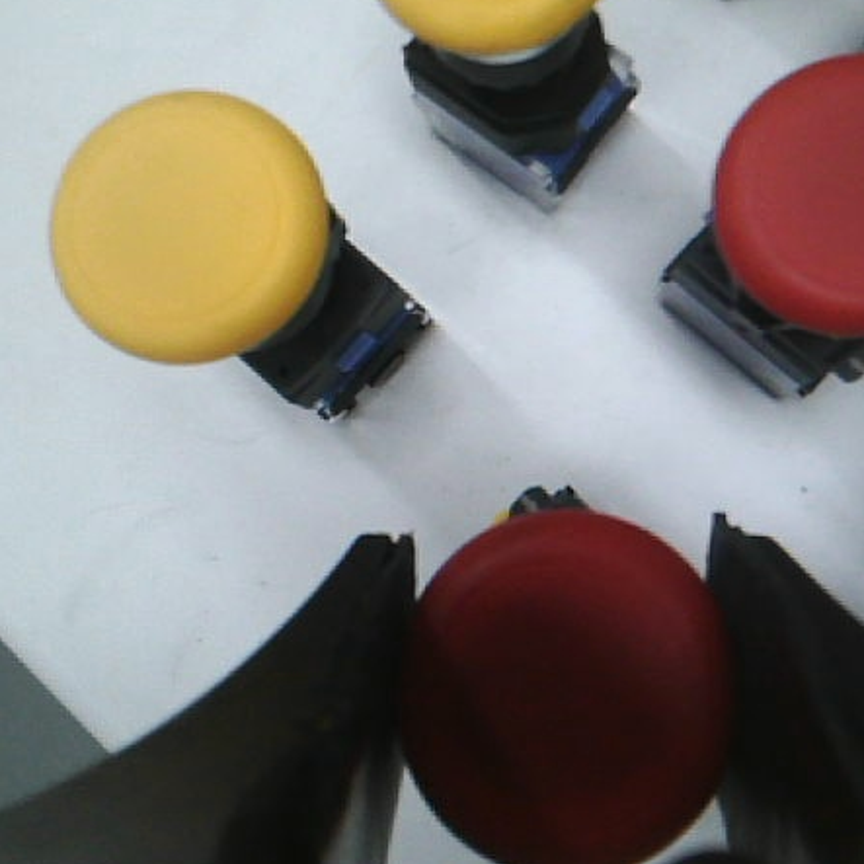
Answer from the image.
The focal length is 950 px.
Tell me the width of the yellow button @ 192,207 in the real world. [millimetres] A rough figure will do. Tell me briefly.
It measures about 38 mm.
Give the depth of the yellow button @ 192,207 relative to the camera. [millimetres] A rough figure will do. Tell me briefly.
Maybe 131 mm.
